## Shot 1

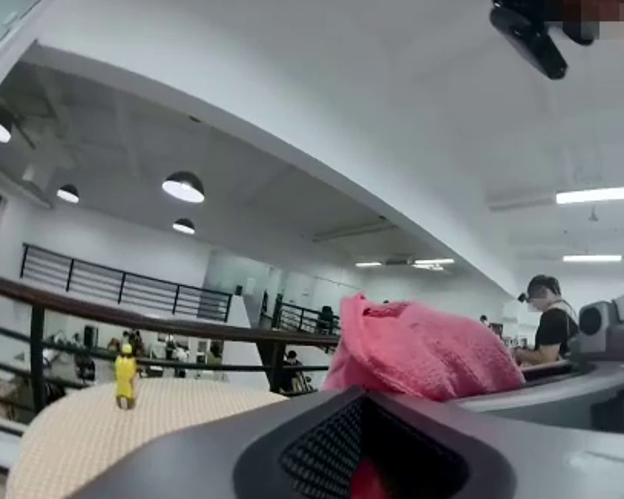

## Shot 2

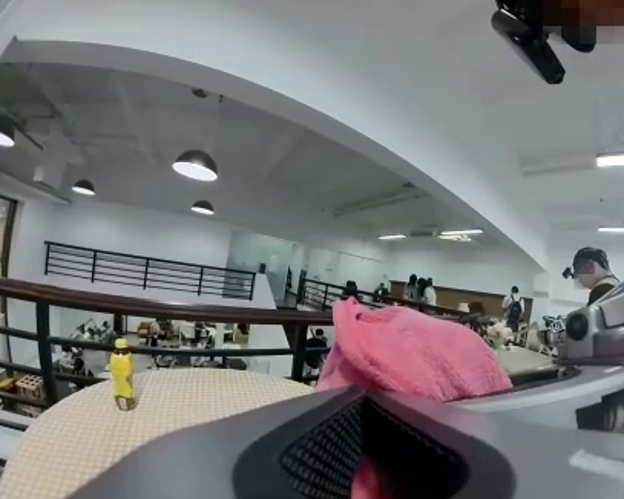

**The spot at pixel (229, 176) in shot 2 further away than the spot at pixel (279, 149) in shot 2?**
Yes

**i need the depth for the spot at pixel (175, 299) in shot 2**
Somewhere near 6.62m.

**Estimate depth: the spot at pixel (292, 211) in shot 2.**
That's 7.76m.

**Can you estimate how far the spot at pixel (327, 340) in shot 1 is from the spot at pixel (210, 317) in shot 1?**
The distance is about 6.79m.

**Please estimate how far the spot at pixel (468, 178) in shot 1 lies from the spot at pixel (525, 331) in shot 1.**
~4.75m

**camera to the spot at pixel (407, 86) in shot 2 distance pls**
Roughly 1.90m from the viewpoint.

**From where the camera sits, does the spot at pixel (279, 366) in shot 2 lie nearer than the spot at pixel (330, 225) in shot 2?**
Yes

